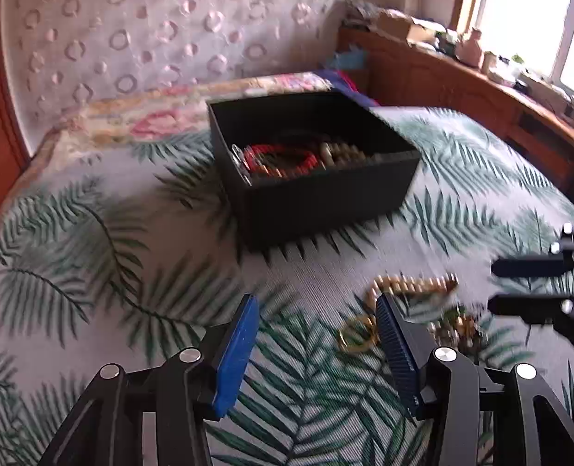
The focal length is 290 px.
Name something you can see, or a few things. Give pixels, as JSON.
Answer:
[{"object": "gold ring", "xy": [355, 338]}]

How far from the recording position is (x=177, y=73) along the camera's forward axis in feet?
5.371

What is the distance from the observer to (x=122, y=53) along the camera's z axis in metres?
1.350

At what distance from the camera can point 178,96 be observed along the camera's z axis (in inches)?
43.12

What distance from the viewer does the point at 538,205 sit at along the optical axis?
239mm

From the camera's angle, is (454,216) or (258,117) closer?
(454,216)

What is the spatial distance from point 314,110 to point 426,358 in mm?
242

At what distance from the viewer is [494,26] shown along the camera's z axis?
1094 mm

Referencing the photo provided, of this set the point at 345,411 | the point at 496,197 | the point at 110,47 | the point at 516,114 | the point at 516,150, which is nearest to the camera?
the point at 345,411

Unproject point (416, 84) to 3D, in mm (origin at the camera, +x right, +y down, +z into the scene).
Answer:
(728, -862, 1353)

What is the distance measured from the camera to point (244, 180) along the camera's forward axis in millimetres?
143

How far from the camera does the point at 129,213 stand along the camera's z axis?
207 millimetres

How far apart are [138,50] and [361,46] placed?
1.528 metres

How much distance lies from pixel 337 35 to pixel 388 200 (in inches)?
87.55

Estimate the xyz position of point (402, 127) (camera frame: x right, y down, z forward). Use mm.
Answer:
(148, -137, 328)

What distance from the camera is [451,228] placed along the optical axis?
0.207 meters

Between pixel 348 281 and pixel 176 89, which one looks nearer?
pixel 348 281

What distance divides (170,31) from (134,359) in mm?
1987
